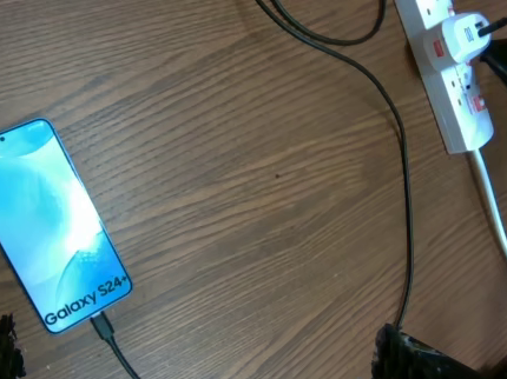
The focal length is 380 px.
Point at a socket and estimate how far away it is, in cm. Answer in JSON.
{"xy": [458, 104], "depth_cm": 43.9}
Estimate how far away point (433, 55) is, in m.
0.415
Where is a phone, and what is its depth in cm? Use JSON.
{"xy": [33, 200], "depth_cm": 29.3}
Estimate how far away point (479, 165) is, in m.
0.468
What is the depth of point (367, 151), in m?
0.421
